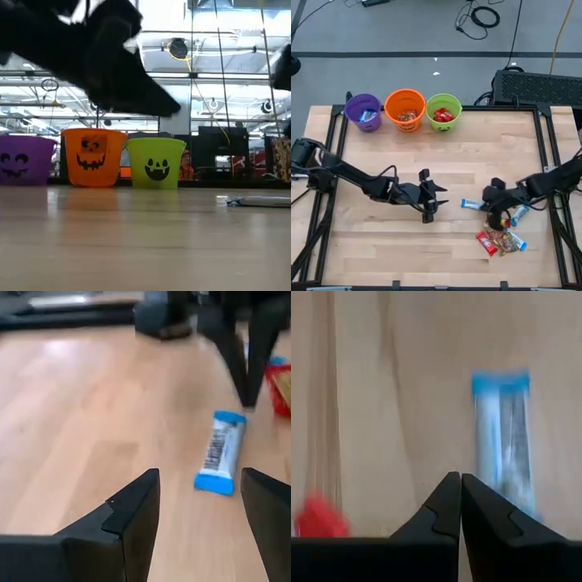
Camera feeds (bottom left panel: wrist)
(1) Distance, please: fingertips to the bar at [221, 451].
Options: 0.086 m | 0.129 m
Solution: 0.129 m
